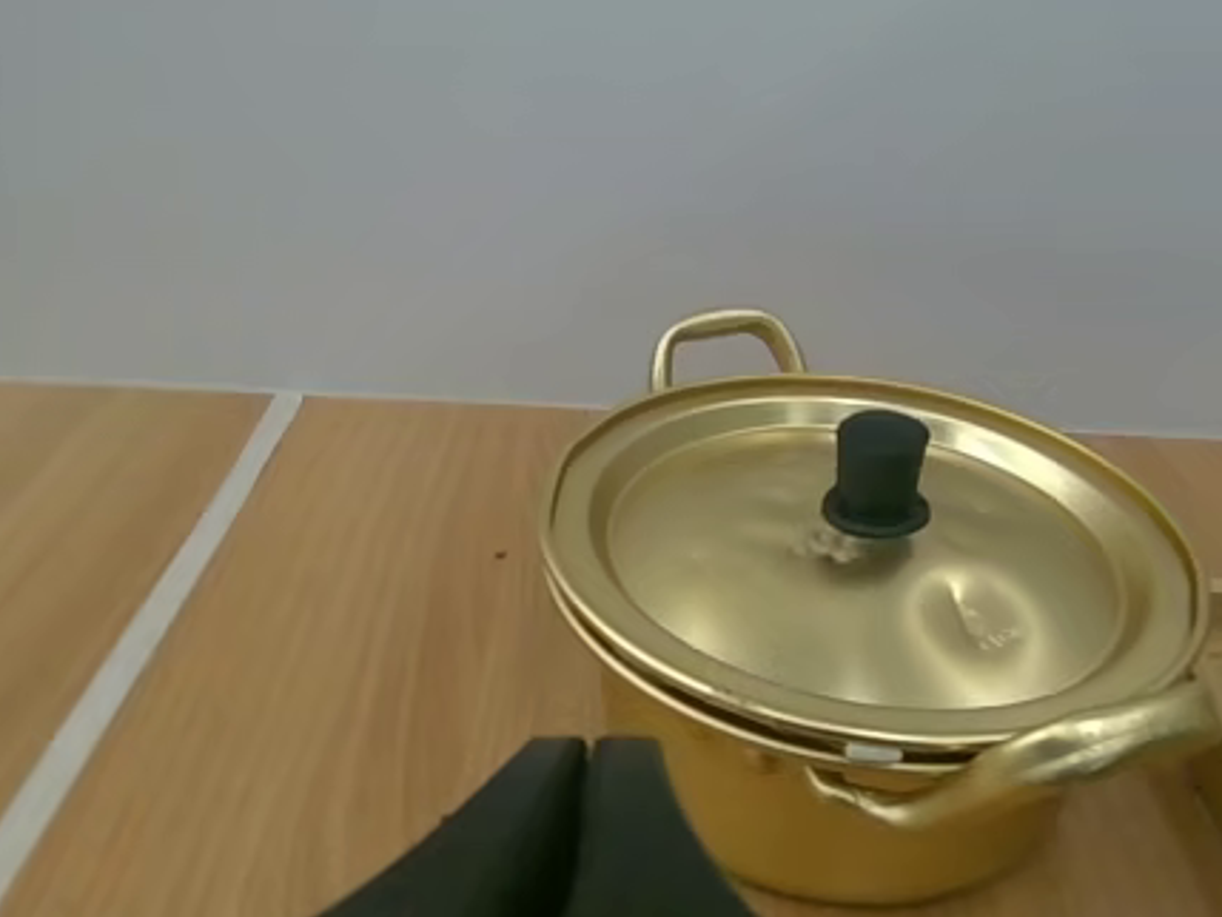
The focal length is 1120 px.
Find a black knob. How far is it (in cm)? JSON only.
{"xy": [878, 474], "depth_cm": 27.3}
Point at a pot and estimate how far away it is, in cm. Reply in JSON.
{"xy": [878, 810], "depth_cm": 22.8}
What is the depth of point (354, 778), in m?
0.30
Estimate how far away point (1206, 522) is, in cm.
44.5
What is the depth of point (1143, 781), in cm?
31.8
